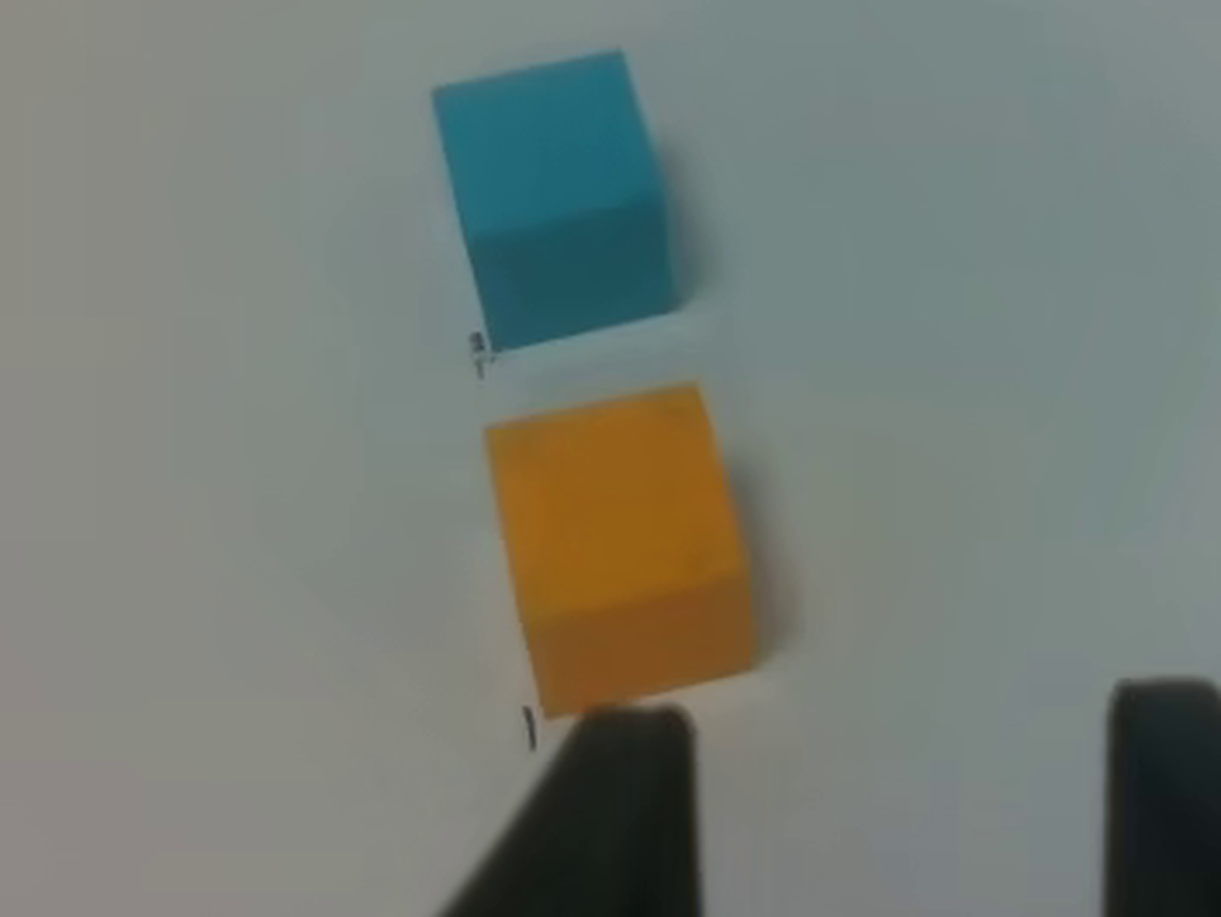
Camera directions only: what left/right, up/down and forward/back move takes the orange block located at (624, 548) to the blue cube located at (548, 143)? [inches] Roughly is fine. Use signs: + is right and down and forward.
[-1, -3, 2]

Considering the gripper fingers open to 0.6 inches, is the orange block located at (624, 548) too wide to fit between them?
Yes.

Does the blue cube located at (548, 143) span more than 0.6 inches in width?
Yes.

